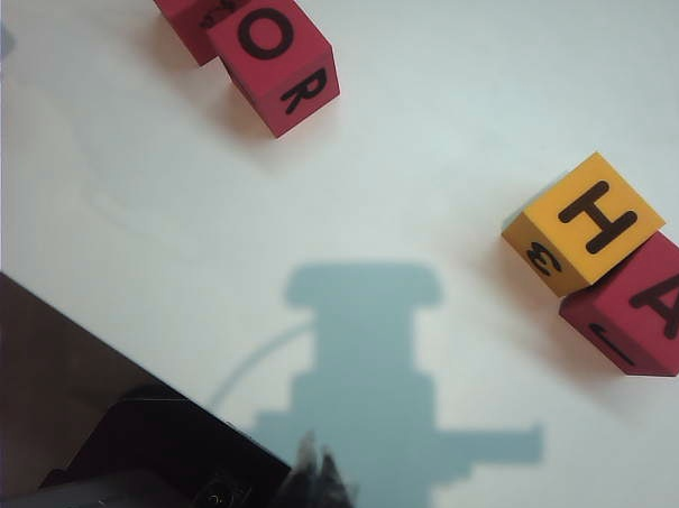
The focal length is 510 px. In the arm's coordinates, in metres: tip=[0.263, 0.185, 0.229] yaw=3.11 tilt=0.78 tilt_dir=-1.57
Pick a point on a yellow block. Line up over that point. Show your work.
Yellow block: at (584, 224)
Going straight down, the gripper lands at: (364, 414)
Offset right in the image ≈ 0.110 m
Offset up in the image ≈ 0.097 m
Image right, in the arm's axes = (cos(yaw), sin(yaw)) = (cos(3.11), sin(3.11)) = (-1.000, 0.032)
Image up, in the arm's axes = (-sin(yaw), cos(yaw)) = (-0.032, -1.000)
Move = offset right × image right + offset up × image up = 0.110 × (-1.000, 0.032) + 0.097 × (-0.032, -1.000) = (-0.113, -0.093) m
Target = tip + move = (0.263, 0.185) + (-0.113, -0.093) = (0.150, 0.092) m
Length of the move = √((-0.113)² + (-0.093)²) = 0.146 m
Already lined up (within 0.02 m)? 0.146 ≥ 0.02, so no
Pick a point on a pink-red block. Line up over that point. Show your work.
Pink-red block: at (645, 304)
Going straight down, the gripper lands at: (364, 414)
Offset right in the image ≈ 0.136 m
Offset up in the image ≈ 0.056 m
Image right, in the arm's axes = (cos(yaw), sin(yaw)) = (cos(3.11), sin(3.11)) = (-1.000, 0.032)
Image up, in the arm's axes = (-sin(yaw), cos(yaw)) = (-0.032, -1.000)
Move = offset right × image right + offset up × image up = 0.136 × (-1.000, 0.032) + 0.056 × (-0.032, -1.000) = (-0.138, -0.052) m
Target = tip + move = (0.263, 0.185) + (-0.138, -0.052) = (0.125, 0.133) m
Length of the move = √((-0.138)² + (-0.052)²) = 0.147 m
Already lined up (within 0.02 m)? 0.147 ≥ 0.02, so no
